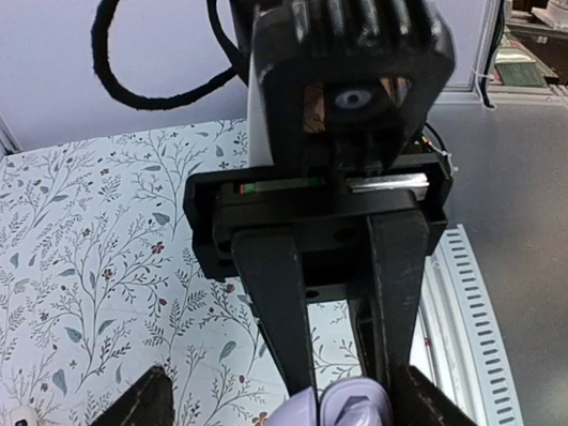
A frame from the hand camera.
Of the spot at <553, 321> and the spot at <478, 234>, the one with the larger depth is the spot at <478, 234>.
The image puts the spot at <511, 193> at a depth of 45.5 cm.
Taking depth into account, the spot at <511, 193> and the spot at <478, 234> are 10.5 cm apart.
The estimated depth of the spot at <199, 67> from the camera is 59.4 cm.
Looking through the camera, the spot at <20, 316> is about 38.8 cm away.
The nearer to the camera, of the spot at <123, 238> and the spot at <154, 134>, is the spot at <123, 238>.
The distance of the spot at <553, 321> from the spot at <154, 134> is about 66.2 cm.
